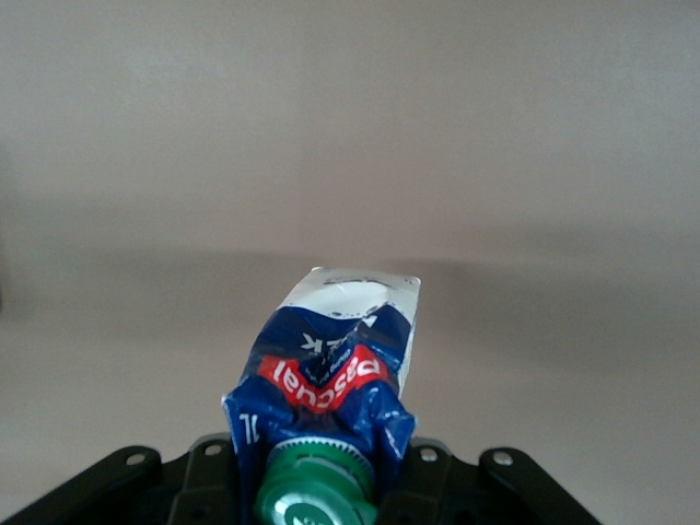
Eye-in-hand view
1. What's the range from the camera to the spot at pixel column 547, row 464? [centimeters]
51.3 centimetres
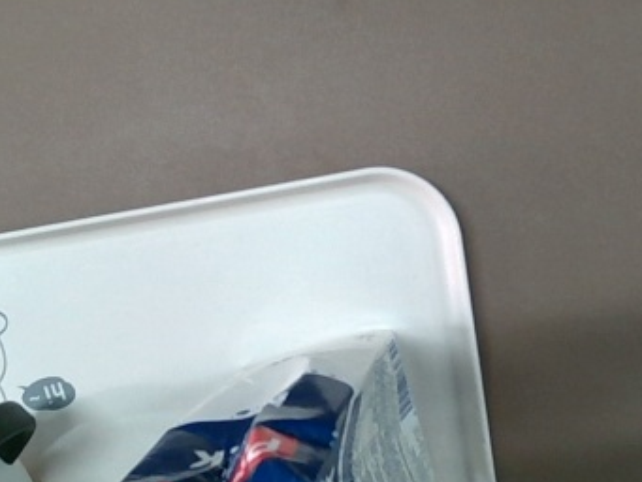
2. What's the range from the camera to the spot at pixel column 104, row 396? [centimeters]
34.0 centimetres
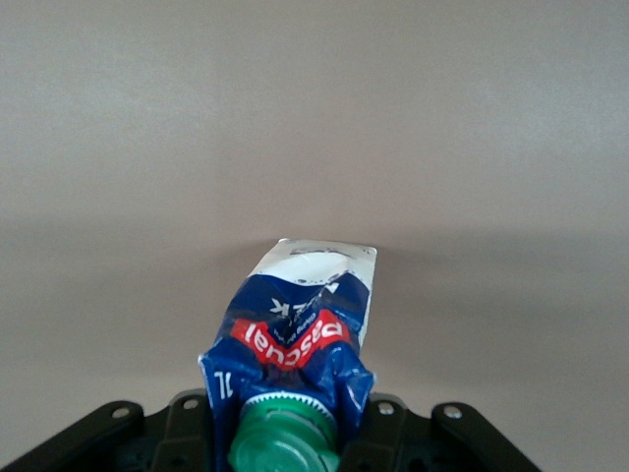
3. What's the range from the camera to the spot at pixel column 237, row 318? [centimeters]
13.9 centimetres
